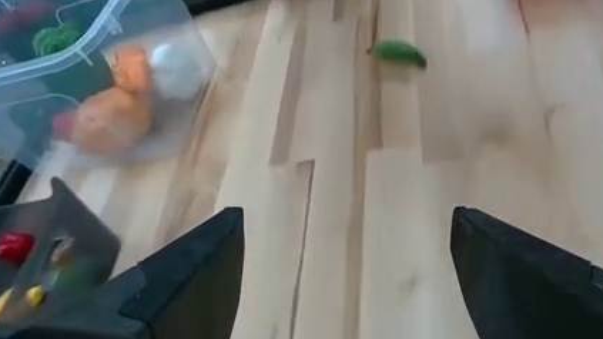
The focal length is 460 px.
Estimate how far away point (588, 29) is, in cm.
36.3
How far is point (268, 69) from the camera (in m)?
0.49
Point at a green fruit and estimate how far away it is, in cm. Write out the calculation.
Position in the image: (394, 50)
Endpoints: (374, 47), (423, 56)
Apparent size = √((423 - 374)² + (56 - 47)²) = 50 px
Actual size ≈ 4.7 cm
Distance = focal length · actual size / apparent size = 460 · 4.7 / 50 = 43.2 cm
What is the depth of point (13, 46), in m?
0.53
